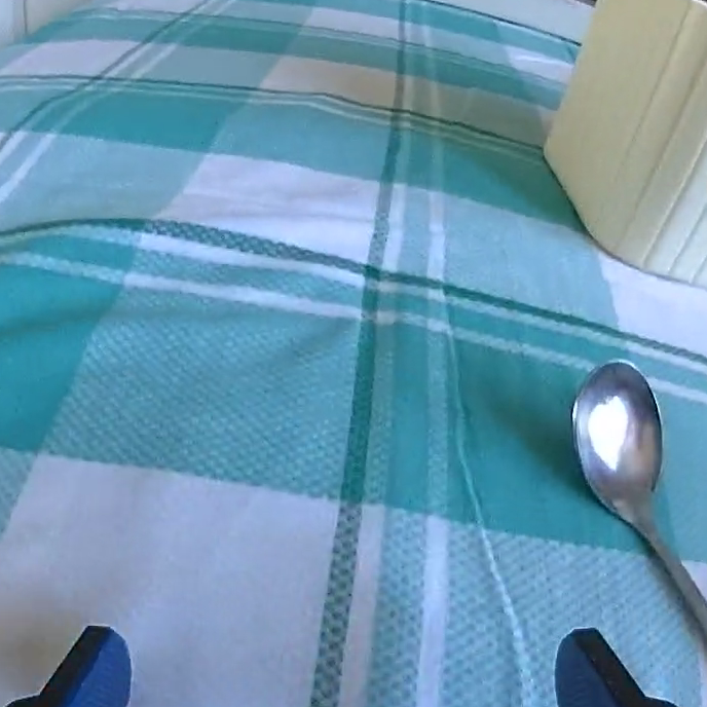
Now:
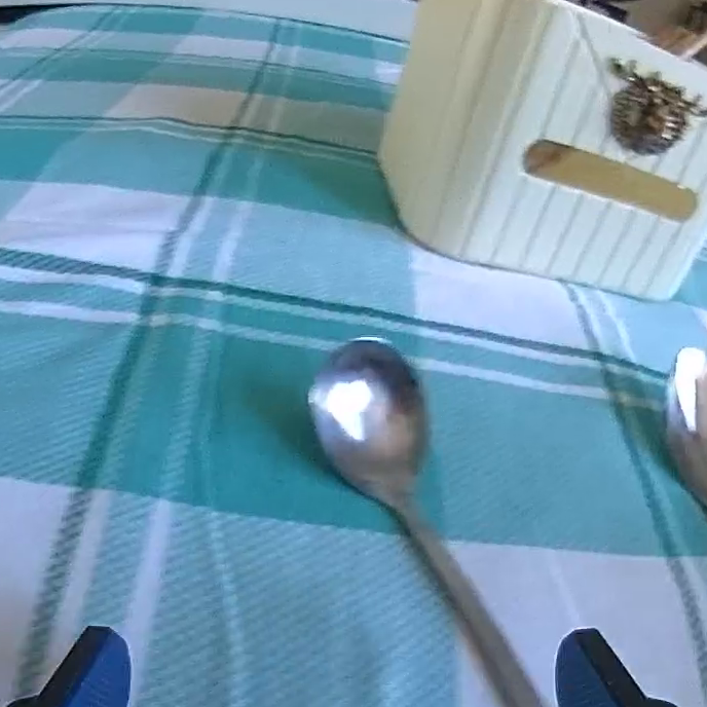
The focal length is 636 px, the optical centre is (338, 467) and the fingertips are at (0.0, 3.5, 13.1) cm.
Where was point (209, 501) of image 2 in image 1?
[478, 519]
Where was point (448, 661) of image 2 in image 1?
[694, 677]
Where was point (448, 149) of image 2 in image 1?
[643, 163]
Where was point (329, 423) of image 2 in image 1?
[587, 442]
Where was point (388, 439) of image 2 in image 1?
[638, 462]
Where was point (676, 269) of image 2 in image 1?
out of view
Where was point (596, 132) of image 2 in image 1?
out of view
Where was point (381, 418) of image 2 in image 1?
[633, 442]
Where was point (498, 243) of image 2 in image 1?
[679, 257]
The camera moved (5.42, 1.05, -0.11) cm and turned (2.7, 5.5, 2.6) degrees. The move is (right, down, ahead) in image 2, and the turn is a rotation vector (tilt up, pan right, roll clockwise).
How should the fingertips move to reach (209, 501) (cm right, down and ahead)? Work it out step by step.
Match in image 1: (478, 519)
Lens distortion: small
Without the rotation = (478, 519) rotated by (-2.7, -5.5, -2.6) degrees = (418, 543)
Parallax in x = 418 − 209 = 209 px
Pixels from centre = 418 − 338 = 80 px
Depth = (focal length × move right − pixels from centre × move ahead) / parallax = (636 × 5.42 − 80 × (-0.11)) / 209 = (3447.12 − (-8.8)) / 209 = 3455.92 / 209 = 16.5 cm
Right of the camera = (x − centre x) × depth / focal length = (209 − 338) × 16.5 / 636 = -3.3 cm
Down from the camera = (y − centre y) × depth / focal length = (501 − 467) × 16.5 / 636 = 0.9 cm
From the fingertips = (right, down, depth) − fingertips = (-3.3, 0.9, 16.5) − (0.0, 3.5, 13.1) = (-3.3, -2.6, 3.4) cm
Between the fingers? no
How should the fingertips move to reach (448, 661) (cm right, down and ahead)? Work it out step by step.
Match in image 1: (694, 677)
Lens distortion: too large to triangulate
Depth ≈ 14.6 cm
Right of the camera ≈ 2.6 cm
Down from the camera ≈ 4.7 cm
From the fingertips = (right, down, depth) − fingertips = (2.6, 4.7, 14.6) − (0.0, 3.5, 13.1) = (2.6, 1.2, 1.5) cm
Between the fingers? maybe
